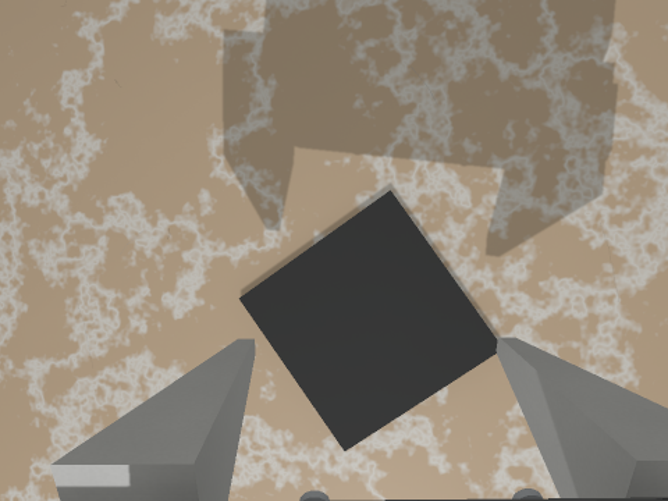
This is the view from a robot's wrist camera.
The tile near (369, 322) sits 16.7 centimeters from the camera.
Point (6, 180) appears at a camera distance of 18.4 centimeters.
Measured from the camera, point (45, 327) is 18.4 centimeters away.
